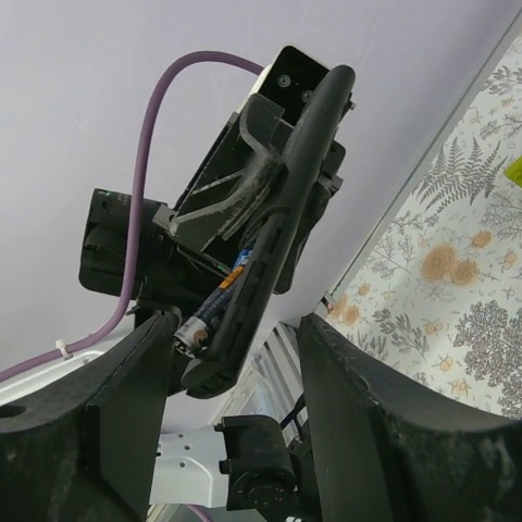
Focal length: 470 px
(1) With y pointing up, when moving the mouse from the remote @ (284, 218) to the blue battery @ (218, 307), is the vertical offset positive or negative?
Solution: negative
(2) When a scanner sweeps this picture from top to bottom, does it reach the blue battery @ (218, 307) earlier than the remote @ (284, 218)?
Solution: no
